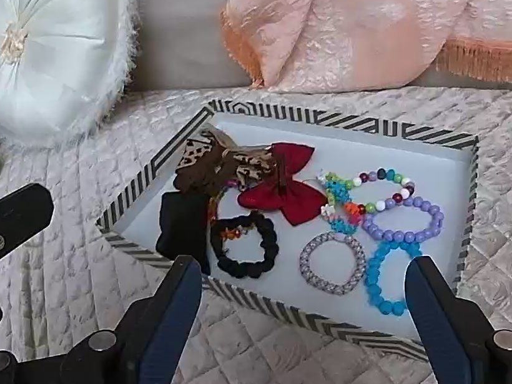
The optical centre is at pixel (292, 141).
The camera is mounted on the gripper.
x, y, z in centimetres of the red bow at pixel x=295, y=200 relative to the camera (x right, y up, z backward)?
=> (-0.1, -3.3, -36.4)
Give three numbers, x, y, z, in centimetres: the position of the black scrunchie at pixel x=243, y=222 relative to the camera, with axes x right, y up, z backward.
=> (-4.9, -5.2, -34.9)
